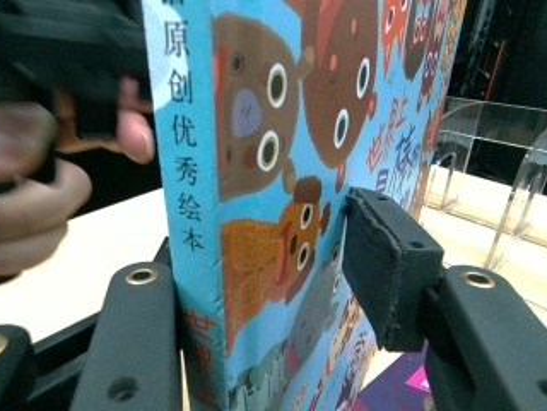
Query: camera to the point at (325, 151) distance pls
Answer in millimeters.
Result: 87 mm
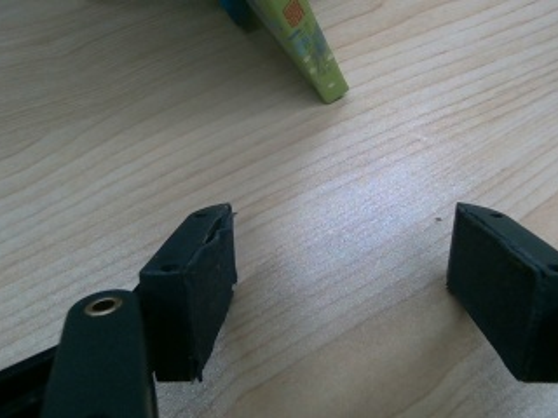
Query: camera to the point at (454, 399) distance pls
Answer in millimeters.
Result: 90 mm
